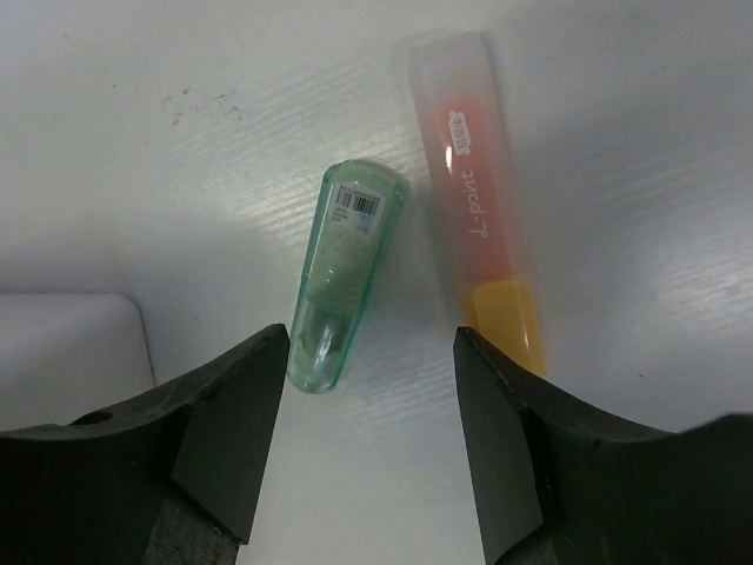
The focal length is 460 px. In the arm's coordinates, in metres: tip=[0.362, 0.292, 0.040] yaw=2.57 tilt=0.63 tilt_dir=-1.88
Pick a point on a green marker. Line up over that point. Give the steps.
Green marker: at (361, 197)
Going straight down, the gripper lands at: (382, 316)
Gap right in the image ≈ -0.004 m
Gap up in the image ≈ 0.044 m
Image right, in the arm's axes = (cos(yaw), sin(yaw)) = (cos(2.57), sin(2.57)) = (-0.841, 0.541)
Image up, in the arm's axes = (-sin(yaw), cos(yaw)) = (-0.541, -0.841)
Move = gap right × image right + gap up × image up = -0.004 × (-0.841, 0.541) + 0.044 × (-0.541, -0.841) = (-0.020, -0.039) m
Goal = tip + move = (0.362, 0.292) + (-0.020, -0.039) = (0.342, 0.253) m
Length of the move = √((-0.020)² + (-0.039)²) = 0.044 m
Lined up before the move (within 0.02 m)? 0.044 ≥ 0.02, so no
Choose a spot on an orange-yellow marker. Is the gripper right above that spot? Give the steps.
Orange-yellow marker: at (451, 71)
Going straight down, the gripper lands at: (382, 316)
Gap right in the image ≈ 0.024 m
Gap up in the image ≈ 0.082 m
Image right, in the arm's axes = (cos(yaw), sin(yaw)) = (cos(2.57), sin(2.57)) = (-0.841, 0.541)
Image up, in the arm's axes = (-sin(yaw), cos(yaw)) = (-0.541, -0.841)
Move = gap right × image right + gap up × image up = 0.024 × (-0.841, 0.541) + 0.082 × (-0.541, -0.841) = (-0.065, -0.056) m
Goal = tip + move = (0.362, 0.292) + (-0.065, -0.056) = (0.297, 0.236) m
Length of the move = √((-0.065)² + (-0.056)²) = 0.086 m
Lined up (within 0.02 m)? 0.086 ≥ 0.02, so no
